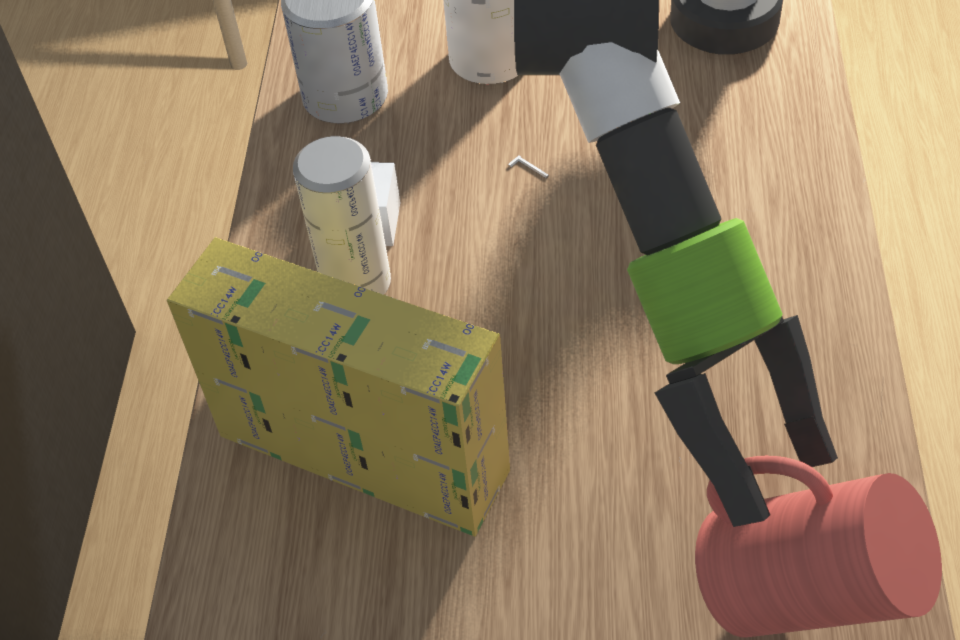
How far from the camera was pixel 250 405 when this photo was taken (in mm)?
851

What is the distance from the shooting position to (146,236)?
1.93m

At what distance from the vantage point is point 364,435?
81.1 centimetres

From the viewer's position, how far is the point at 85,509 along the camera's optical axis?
1.62 m

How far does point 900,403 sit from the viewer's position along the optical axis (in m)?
0.90

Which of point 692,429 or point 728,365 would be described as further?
point 728,365

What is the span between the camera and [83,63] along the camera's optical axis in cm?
217.4

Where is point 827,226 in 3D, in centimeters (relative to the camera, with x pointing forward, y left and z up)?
(99.8, -26.7, 7.2)

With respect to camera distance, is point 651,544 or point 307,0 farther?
point 307,0

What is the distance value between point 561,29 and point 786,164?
0.39m

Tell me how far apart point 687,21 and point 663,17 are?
5.0 centimetres

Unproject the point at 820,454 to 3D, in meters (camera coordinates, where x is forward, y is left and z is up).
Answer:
(0.776, -0.203, -0.080)

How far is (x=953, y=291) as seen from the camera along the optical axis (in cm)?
177.7

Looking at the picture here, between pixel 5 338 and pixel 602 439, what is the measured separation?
2.565 ft

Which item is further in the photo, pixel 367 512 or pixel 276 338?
pixel 367 512

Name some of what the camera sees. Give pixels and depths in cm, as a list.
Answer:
- box [348,382]: 76.7 cm

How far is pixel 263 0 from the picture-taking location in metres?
2.25

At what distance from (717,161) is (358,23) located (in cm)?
30.6
